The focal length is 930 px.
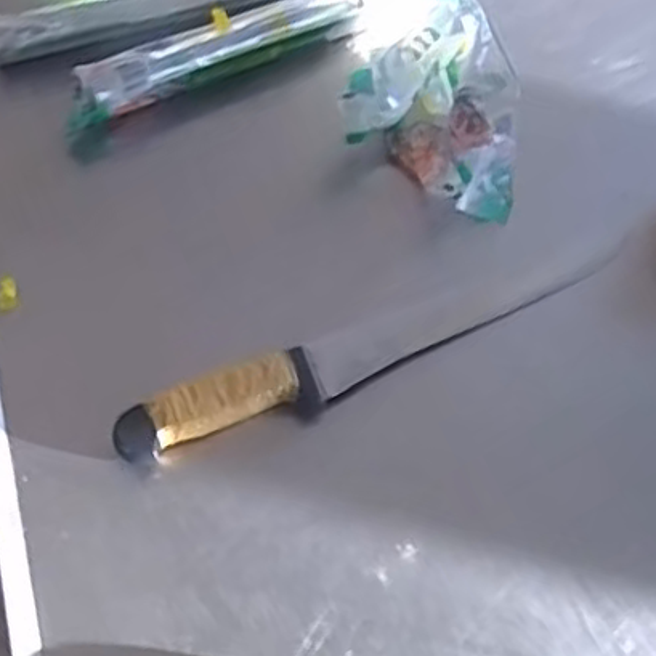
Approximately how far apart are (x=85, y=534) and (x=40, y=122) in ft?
1.163

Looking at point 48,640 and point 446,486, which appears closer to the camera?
point 48,640

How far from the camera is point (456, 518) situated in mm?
595

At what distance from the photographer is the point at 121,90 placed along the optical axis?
0.724m

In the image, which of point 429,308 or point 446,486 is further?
point 429,308

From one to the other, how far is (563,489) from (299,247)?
0.300 metres

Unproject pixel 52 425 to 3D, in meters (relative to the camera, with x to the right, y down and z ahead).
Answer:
(-0.220, 0.077, 0.720)

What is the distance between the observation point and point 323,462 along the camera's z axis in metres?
0.604

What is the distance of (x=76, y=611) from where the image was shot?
0.532 metres

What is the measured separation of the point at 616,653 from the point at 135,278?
460 millimetres

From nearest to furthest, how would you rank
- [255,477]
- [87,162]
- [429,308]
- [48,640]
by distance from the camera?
[48,640]
[255,477]
[429,308]
[87,162]

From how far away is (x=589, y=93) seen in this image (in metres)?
0.811

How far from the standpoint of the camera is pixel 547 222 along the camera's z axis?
738 millimetres

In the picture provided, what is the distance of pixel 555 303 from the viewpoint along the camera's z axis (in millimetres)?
703

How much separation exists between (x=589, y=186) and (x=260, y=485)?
359 mm

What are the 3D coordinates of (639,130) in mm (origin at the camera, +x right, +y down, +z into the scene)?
(251, -157, 806)

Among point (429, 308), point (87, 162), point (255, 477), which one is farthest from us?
point (87, 162)

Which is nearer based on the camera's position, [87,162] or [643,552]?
[643,552]

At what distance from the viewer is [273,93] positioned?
813 millimetres

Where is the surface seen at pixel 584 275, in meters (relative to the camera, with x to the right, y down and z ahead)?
(0.190, -0.037, 0.722)

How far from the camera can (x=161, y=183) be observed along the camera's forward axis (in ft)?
2.545

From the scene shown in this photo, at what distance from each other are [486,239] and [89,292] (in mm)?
318

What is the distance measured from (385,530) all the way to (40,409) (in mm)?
307
